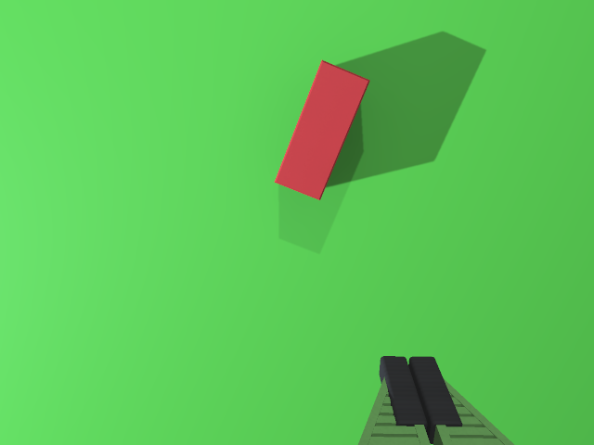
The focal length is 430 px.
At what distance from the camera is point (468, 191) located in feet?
0.772

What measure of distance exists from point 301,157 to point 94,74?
0.399ft

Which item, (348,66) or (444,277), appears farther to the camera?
(444,277)

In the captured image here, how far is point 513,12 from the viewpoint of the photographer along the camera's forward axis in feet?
0.706

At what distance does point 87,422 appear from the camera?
0.271m

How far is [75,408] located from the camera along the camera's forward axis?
0.881 feet

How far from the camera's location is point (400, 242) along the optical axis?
0.242 meters

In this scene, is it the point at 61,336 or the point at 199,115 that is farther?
the point at 61,336

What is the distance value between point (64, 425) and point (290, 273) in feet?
0.579

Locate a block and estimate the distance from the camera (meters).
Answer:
(321, 130), 0.194 meters

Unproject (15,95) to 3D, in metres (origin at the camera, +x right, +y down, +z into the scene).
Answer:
(-0.150, -0.068, 0.227)

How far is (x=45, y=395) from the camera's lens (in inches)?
10.51

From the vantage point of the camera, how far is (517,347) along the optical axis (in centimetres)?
25.5

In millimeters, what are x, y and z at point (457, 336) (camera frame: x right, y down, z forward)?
(95, 68, 255)

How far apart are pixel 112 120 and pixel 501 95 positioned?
0.207 metres

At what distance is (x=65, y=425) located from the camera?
27.1 cm

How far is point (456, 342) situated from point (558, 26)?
0.589 ft
